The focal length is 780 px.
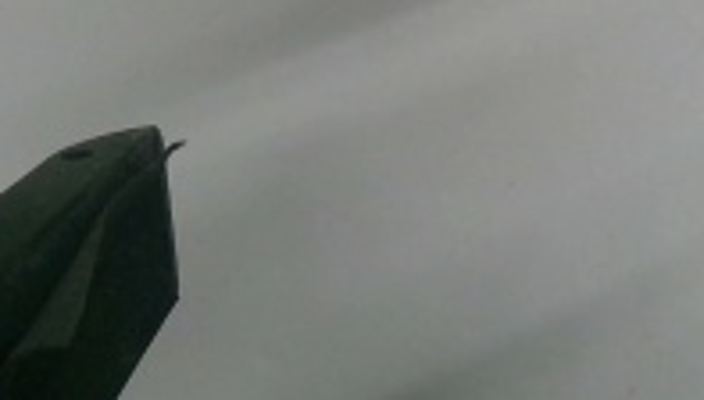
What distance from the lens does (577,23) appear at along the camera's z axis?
0.169m

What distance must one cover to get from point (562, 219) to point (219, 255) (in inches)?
2.63

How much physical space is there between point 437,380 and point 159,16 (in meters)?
0.097

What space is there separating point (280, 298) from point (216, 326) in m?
0.012

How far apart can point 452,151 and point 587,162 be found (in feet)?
0.093

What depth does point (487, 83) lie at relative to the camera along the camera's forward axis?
0.536 feet

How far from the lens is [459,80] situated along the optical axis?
164mm

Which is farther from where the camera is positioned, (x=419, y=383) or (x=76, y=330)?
(x=419, y=383)

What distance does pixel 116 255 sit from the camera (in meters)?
0.082

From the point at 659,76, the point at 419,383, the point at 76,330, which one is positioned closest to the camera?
the point at 76,330

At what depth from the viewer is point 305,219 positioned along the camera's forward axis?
6.02 inches

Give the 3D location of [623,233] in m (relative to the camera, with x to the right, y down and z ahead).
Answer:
(0.054, 0.007, 0.151)

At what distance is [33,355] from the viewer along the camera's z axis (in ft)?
0.224

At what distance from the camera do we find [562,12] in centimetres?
17.0

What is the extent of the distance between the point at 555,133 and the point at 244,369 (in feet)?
0.252

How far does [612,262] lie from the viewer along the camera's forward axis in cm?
14.9

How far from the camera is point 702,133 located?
0.520 ft

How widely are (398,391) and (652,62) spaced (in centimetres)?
9.0

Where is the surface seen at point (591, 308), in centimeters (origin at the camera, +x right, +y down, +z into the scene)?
(4.6, 2.1, 14.5)

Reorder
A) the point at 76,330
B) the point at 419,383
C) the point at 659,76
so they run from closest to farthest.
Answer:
1. the point at 76,330
2. the point at 419,383
3. the point at 659,76

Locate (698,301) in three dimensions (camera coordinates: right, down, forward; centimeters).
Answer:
(6.7, 2.0, 14.5)

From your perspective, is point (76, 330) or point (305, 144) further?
point (305, 144)

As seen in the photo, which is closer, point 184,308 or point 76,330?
point 76,330
